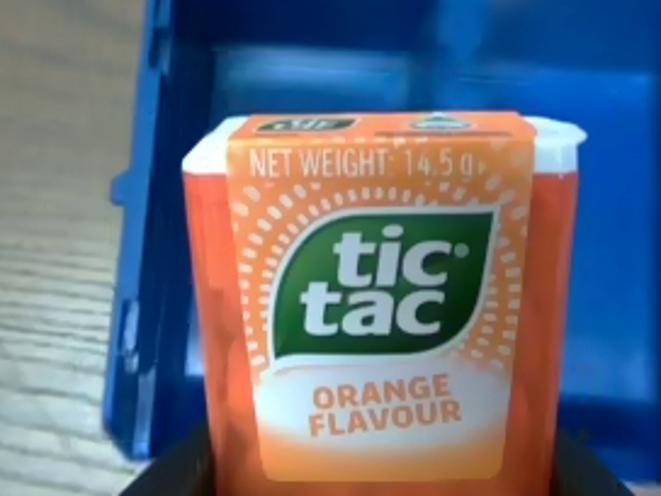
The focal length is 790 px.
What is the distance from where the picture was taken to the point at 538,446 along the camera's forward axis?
0.259 feet

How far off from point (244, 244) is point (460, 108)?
183 millimetres

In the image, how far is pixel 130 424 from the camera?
0.825ft

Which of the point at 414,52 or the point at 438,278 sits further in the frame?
the point at 414,52

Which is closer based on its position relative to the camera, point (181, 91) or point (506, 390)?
point (506, 390)

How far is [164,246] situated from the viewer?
26.4 centimetres

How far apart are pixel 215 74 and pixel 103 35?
5.2cm

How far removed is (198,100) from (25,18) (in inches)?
3.77

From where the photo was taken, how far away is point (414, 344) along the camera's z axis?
0.247 ft

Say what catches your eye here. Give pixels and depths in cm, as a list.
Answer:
- orange mint box (385, 346): 7.5 cm
- three-compartment tray (154, 178): 24.5 cm

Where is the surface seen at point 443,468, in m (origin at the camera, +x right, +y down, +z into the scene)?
(0.011, 0.021, 0.078)

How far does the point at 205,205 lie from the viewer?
7.4cm

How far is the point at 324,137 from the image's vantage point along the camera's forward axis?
7.2 centimetres

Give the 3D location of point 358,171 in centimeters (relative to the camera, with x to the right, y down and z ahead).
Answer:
(0.3, -0.7, 7.1)

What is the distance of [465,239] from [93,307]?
0.877 ft

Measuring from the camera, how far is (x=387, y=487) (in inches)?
3.09

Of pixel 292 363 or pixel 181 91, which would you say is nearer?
pixel 292 363

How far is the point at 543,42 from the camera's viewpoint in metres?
0.30
